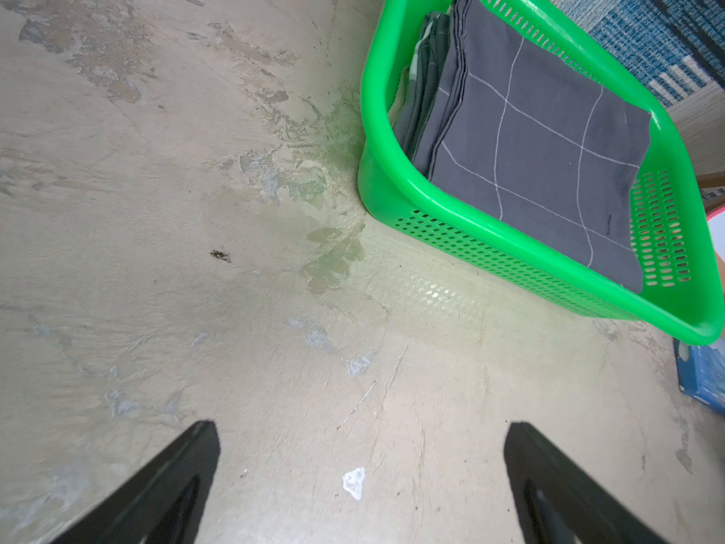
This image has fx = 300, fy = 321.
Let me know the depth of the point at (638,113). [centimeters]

approx. 30.0 centimeters

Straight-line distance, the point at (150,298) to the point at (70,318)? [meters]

approx. 0.037 meters

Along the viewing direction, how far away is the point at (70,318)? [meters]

approx. 0.168 meters

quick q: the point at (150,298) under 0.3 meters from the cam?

yes

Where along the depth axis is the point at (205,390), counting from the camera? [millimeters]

approx. 183 millimeters

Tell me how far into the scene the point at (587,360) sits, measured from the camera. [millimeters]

approx. 320 millimeters

